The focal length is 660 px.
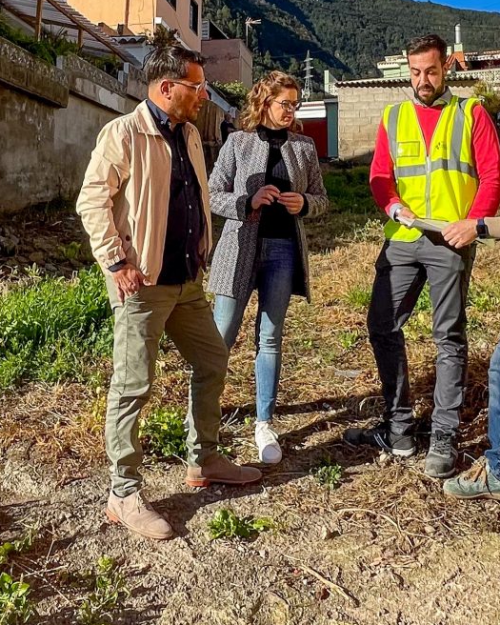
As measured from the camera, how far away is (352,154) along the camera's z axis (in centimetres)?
2445

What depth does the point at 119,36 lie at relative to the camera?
18.4 meters

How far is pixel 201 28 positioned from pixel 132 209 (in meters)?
27.6

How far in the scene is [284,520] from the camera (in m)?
2.92

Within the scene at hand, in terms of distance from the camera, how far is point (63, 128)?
9.08 meters

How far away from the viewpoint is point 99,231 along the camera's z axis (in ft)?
8.68

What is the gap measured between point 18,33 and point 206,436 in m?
7.58

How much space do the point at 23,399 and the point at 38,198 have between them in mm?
5015

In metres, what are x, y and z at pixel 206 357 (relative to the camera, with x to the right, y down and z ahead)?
(-0.20, 0.19, 3.08)

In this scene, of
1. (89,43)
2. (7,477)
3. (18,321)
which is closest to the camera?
(7,477)

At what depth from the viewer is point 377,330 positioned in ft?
10.9

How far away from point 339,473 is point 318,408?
847 millimetres

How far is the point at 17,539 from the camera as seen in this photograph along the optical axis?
2756 mm

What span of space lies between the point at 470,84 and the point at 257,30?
3543 cm

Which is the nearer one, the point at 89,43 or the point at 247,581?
the point at 247,581

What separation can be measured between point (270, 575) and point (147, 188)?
1.57 metres

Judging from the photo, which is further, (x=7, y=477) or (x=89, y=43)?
(x=89, y=43)

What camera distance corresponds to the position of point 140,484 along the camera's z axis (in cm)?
287

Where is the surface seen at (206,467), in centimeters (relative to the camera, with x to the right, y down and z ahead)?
(-20, 70, 319)

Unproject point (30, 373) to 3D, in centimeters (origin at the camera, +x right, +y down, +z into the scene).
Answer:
(-136, 36, 426)

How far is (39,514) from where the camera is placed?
2.96m

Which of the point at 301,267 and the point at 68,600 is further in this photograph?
the point at 301,267

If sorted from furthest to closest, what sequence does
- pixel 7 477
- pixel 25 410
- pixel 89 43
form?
pixel 89 43, pixel 25 410, pixel 7 477
